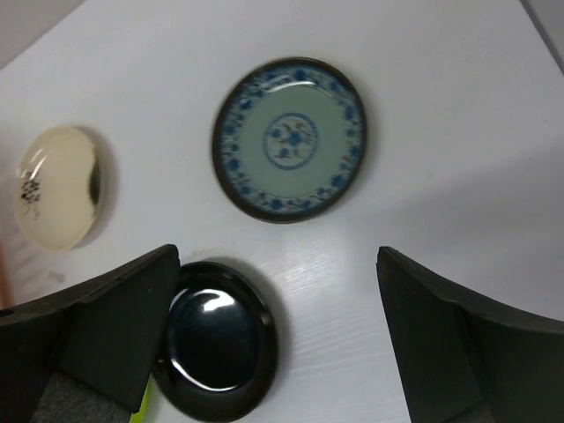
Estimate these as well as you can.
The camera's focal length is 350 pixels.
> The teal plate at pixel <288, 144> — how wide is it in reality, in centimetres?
About 14.8 centimetres
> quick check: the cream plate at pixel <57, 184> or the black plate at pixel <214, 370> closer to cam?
The black plate
